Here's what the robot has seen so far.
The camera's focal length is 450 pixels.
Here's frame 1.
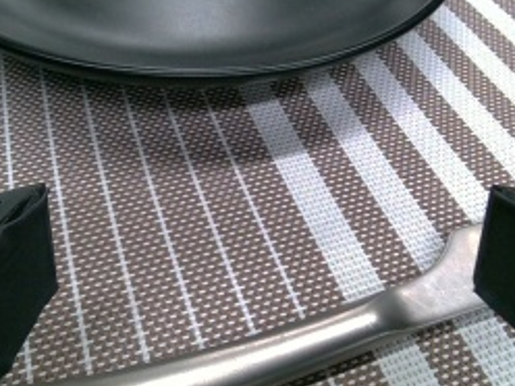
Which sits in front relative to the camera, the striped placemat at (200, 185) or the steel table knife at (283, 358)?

the steel table knife

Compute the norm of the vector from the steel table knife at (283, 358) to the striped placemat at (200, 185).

5.3 centimetres

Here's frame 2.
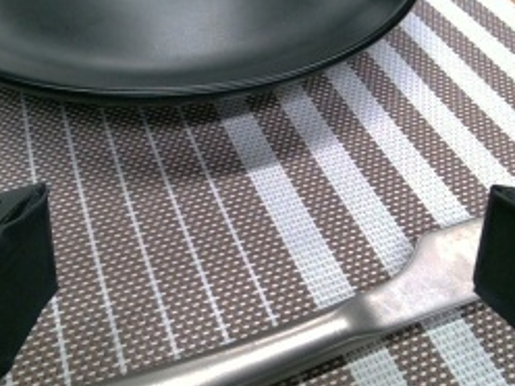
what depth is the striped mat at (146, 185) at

13.6 centimetres

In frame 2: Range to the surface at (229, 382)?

10.2 centimetres

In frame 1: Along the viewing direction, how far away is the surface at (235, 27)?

16.2 centimetres

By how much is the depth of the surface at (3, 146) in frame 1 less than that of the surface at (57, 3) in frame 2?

4.2 centimetres

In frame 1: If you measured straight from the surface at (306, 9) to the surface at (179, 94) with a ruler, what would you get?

6.1 centimetres

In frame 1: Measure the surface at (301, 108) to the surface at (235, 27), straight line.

4.1 centimetres

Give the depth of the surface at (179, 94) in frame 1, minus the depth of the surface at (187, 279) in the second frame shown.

3.0 centimetres

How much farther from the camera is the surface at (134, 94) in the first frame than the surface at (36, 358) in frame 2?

4.3 centimetres

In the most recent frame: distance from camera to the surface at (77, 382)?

10.3 centimetres

